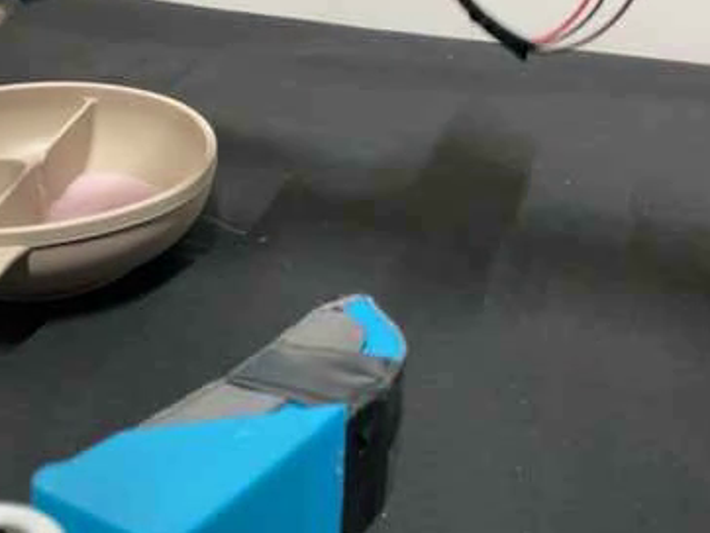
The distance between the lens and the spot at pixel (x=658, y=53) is 64 cm.
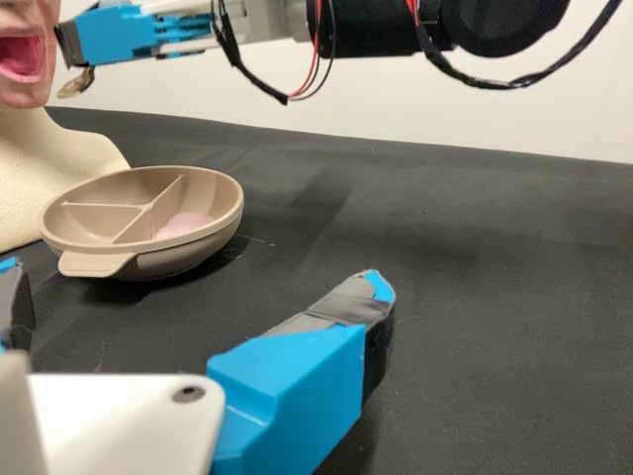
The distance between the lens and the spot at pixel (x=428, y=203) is 46 cm.
